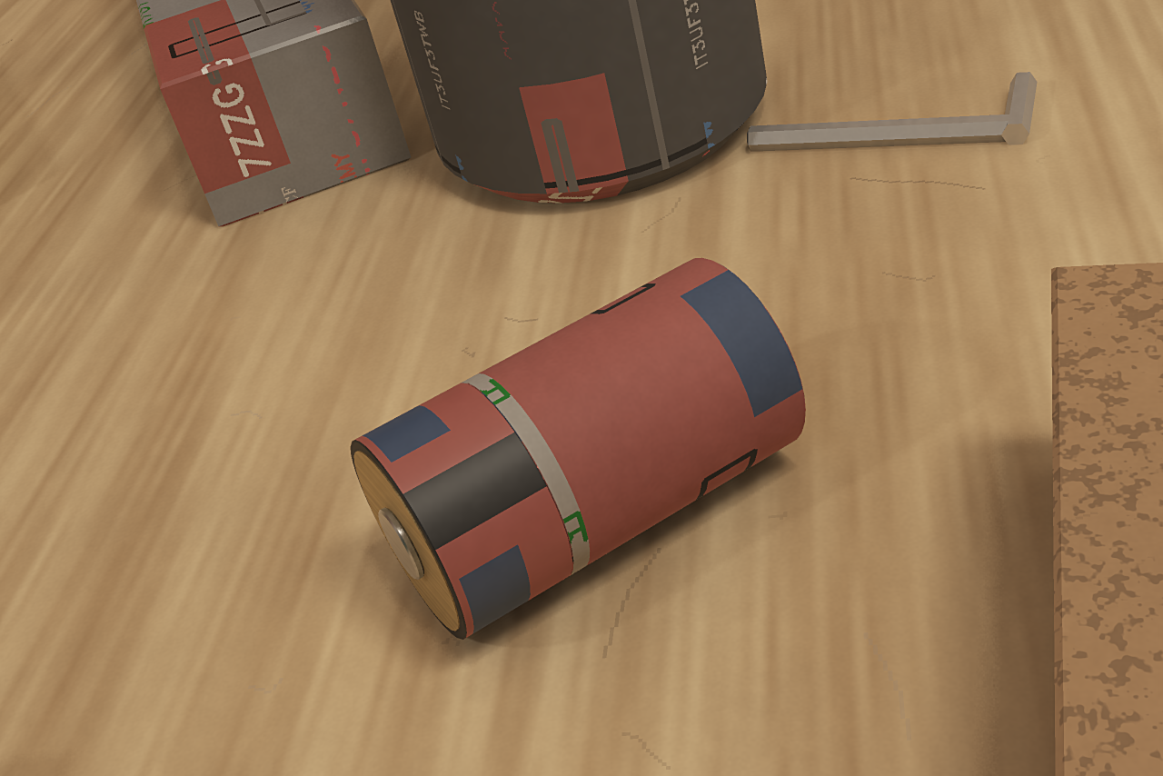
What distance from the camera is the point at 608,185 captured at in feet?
0.989

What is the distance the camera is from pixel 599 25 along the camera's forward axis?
0.281m

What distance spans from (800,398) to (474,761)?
0.233ft

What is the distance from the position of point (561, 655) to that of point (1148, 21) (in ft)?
0.685

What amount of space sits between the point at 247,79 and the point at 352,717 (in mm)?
168

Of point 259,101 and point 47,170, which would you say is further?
point 47,170

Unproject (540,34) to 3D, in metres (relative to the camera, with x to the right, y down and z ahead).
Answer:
(-0.008, -0.069, 0.282)

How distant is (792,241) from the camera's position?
0.923 ft

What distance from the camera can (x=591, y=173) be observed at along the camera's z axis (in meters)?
0.300

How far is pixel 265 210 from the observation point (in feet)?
1.113

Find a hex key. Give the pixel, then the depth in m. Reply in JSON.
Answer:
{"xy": [907, 129], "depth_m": 0.298}

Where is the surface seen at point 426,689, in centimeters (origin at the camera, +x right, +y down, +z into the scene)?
(-2.2, 4.3, 20.9)

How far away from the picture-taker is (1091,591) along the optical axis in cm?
14.9

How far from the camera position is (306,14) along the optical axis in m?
0.331

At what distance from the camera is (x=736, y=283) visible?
0.707 ft

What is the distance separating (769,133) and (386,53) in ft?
0.450

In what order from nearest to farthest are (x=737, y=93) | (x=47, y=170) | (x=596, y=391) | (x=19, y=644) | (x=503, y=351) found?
(x=596, y=391) < (x=19, y=644) < (x=503, y=351) < (x=737, y=93) < (x=47, y=170)

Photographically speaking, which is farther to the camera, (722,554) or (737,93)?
(737,93)
